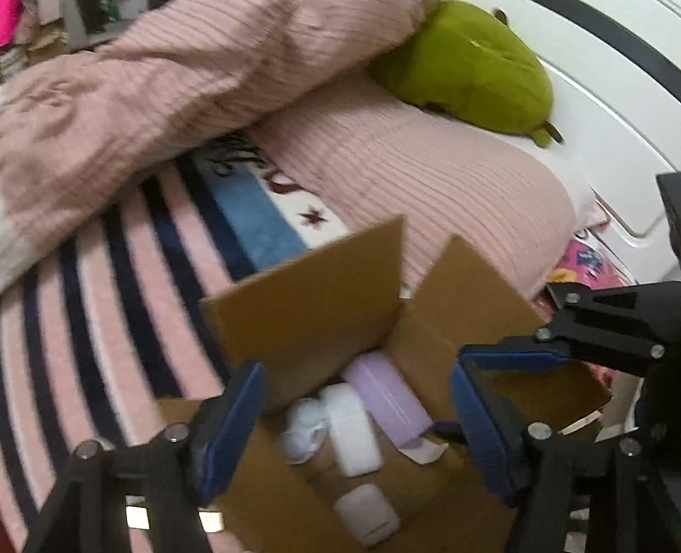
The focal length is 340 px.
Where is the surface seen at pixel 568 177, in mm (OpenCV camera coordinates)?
(361, -159, 430)

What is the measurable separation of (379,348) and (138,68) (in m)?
0.411

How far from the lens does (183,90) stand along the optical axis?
304 mm

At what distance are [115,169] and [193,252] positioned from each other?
0.443 ft

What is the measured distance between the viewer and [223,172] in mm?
449

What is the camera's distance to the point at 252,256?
0.372 metres

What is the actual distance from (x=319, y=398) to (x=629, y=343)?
23.5 cm

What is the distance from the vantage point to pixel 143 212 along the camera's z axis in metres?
0.381

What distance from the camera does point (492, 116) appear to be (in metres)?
0.456

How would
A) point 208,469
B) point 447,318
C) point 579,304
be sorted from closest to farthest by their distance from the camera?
point 208,469, point 579,304, point 447,318

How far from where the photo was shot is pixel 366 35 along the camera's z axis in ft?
1.220

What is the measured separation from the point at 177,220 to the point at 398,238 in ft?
0.990

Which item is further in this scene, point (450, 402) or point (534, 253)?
point (534, 253)

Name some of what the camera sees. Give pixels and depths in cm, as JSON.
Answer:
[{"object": "white oblong case", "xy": [352, 427], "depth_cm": 25.7}, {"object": "green plush", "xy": [470, 65], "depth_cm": 41.6}, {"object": "striped bed cover", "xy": [85, 290], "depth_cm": 30.0}, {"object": "open cardboard box", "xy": [305, 312], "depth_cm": 18.8}]

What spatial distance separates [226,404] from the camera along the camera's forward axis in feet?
0.298

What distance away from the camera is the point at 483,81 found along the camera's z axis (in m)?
0.417

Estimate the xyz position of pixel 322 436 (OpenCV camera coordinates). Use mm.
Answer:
(-16, 134, 260)

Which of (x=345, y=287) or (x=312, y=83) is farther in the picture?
(x=312, y=83)
